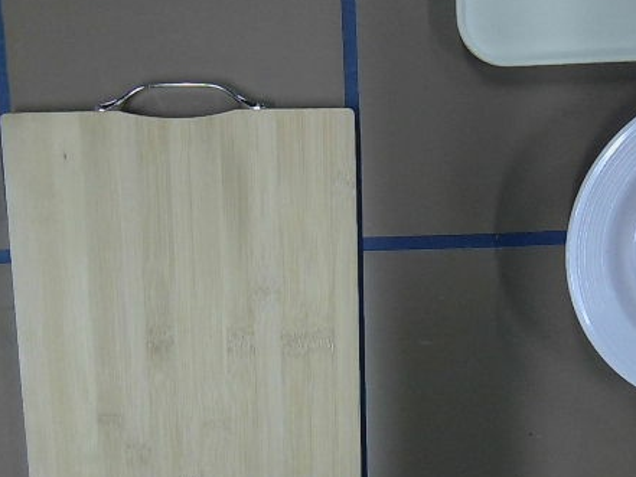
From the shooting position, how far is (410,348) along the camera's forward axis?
0.480 metres

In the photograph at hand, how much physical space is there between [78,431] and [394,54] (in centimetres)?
34.8

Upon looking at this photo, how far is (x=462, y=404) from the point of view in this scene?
482 mm

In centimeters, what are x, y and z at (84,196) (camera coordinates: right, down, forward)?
(-15.8, -2.8, 46.9)

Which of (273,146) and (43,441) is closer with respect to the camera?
(273,146)

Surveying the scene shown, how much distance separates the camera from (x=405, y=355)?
1.579 ft

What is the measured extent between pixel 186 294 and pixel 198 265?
2.2 centimetres

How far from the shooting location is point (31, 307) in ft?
1.574

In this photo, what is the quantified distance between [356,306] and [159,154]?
0.556 ft

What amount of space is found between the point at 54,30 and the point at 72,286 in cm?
17.4

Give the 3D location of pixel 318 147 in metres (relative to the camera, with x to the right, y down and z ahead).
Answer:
(0.000, -0.061, 0.457)

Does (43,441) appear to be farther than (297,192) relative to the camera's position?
Yes

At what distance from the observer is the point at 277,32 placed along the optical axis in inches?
18.32

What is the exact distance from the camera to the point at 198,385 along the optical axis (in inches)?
18.84

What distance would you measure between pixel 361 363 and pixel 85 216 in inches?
8.54

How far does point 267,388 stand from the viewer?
476mm

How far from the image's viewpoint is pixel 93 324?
1.569 feet

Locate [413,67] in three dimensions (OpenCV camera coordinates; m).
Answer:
(0.066, -0.118, 0.462)

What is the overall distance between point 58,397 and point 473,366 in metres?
0.298

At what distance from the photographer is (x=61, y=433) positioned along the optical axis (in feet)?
1.602
